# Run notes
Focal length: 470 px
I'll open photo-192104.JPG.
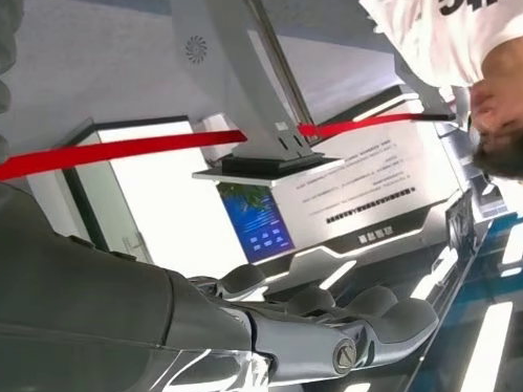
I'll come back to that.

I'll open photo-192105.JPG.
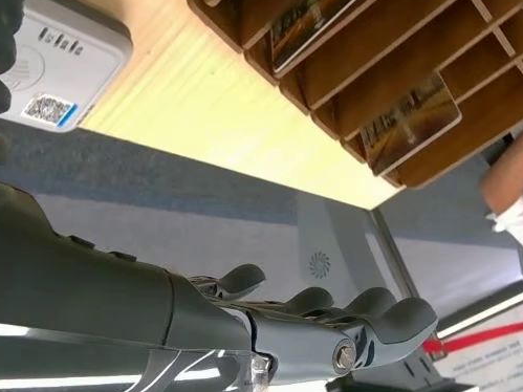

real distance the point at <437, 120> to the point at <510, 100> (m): 0.06
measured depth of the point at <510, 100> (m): 0.24
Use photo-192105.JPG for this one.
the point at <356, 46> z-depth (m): 0.23
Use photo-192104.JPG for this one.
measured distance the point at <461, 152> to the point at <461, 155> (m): 0.06
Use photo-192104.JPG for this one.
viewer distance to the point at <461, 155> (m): 8.27
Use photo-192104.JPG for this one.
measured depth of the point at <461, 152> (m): 8.26
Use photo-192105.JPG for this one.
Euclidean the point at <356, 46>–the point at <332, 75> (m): 0.02
